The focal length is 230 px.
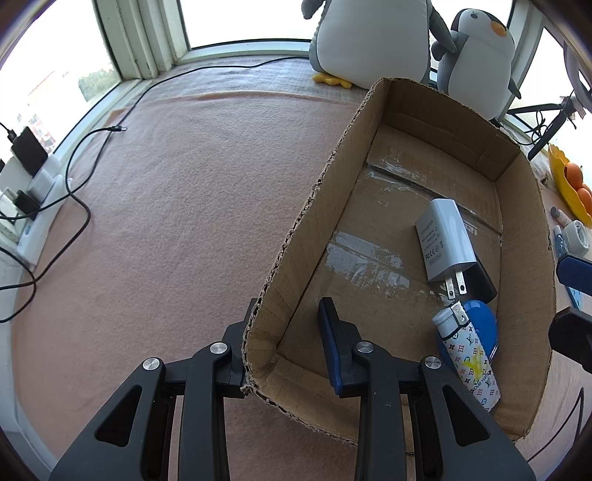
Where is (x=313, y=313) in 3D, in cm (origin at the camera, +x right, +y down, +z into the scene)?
(1.3, 4.0, 13.0)

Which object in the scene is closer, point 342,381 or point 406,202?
point 342,381

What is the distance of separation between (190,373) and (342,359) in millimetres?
54

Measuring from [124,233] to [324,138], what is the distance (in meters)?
0.204

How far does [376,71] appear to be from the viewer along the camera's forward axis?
220 mm

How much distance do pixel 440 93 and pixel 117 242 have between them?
1.080ft

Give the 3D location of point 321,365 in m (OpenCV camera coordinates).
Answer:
(0.017, 0.068, 0.117)

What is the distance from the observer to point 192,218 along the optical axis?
6.45 inches

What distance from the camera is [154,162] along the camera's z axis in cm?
19.3

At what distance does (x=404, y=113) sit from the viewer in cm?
18.9

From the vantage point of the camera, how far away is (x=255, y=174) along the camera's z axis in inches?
7.10

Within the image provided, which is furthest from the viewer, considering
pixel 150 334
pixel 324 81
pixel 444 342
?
pixel 324 81

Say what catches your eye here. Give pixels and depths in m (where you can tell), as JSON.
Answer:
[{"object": "windows", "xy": [244, 22]}, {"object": "pink cloth", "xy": [177, 207], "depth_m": 0.168}]

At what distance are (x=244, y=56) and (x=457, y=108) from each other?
0.382 metres

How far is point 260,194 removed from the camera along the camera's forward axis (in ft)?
0.562

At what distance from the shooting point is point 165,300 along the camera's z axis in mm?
137

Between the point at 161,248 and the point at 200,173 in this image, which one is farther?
the point at 200,173

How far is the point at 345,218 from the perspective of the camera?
6.24 inches
